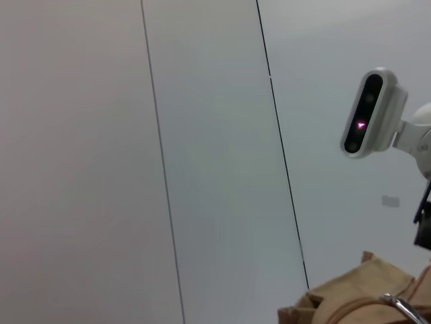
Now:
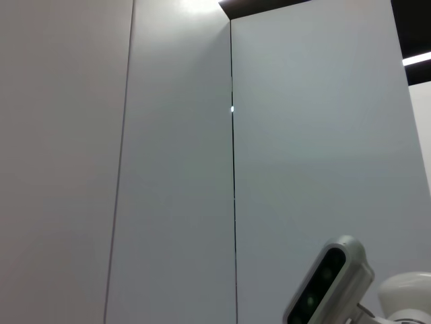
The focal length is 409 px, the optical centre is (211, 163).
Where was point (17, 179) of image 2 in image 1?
[66, 87]
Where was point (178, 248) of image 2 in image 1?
[223, 132]
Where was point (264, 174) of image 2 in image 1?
[298, 48]
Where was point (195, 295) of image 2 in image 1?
[247, 170]
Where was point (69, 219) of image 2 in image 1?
[119, 116]
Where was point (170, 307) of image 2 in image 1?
[225, 182]
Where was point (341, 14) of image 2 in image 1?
out of view
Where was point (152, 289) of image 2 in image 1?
[206, 169]
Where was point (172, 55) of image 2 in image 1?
out of view
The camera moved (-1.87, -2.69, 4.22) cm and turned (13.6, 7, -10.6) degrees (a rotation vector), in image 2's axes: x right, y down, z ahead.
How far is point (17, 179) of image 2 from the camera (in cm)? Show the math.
In image 1: (66, 87)
Lens distortion: small
Without the rotation = (66, 87) rotated by (-13.6, -7, 10.6) degrees = (20, 153)
Disparity in y = 153 − 179 = -26 px
Pixels from centre = 153 − 163 = -10 px
Depth = (focal length × move down − pixels from centre × move ahead) / disparity = (409 × (-2.69) − (-10) × 4.22) / (-26) = (-1100.21 − (-42.2)) / (-26) = -1058.01 / (-26) = 40.7 cm
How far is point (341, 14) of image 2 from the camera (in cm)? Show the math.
In image 1: out of view, so can't triangulate
Depth ≈ 101.7 cm
